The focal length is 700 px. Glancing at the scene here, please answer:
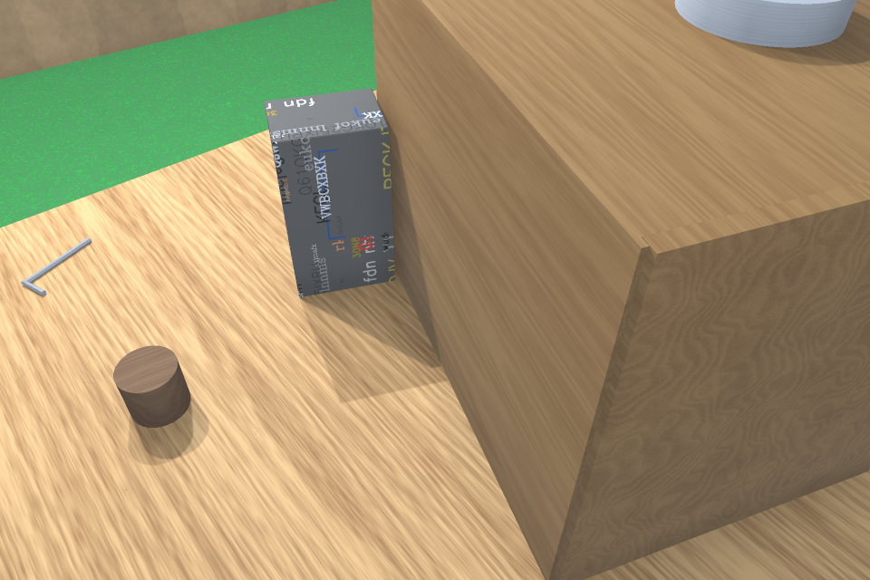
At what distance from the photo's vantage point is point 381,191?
0.602 metres

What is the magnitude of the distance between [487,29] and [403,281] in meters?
0.306

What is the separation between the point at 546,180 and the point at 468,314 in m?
0.183

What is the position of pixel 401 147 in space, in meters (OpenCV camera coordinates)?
(-0.027, -0.114, 0.559)

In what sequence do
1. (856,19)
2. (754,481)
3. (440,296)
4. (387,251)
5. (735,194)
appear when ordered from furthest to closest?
1. (387,251)
2. (440,296)
3. (754,481)
4. (856,19)
5. (735,194)

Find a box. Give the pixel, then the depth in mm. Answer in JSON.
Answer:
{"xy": [334, 188], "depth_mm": 588}

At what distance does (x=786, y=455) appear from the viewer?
17.59 inches

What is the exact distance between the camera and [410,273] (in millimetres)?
633

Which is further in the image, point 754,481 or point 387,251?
point 387,251

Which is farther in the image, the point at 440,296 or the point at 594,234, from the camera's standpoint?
the point at 440,296

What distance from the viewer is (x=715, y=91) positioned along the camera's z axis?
1.150 feet

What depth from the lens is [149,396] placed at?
52.8cm

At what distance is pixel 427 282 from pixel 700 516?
0.267m

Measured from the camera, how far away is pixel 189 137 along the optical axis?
2.518 m

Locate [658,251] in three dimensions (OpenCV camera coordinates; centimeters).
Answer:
(8.3, -1.4, 26.1)

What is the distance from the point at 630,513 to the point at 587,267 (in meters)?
0.189

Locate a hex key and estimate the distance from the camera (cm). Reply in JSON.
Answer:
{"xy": [52, 265], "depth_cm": 68.5}

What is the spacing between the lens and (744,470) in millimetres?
439

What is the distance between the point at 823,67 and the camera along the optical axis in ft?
1.216
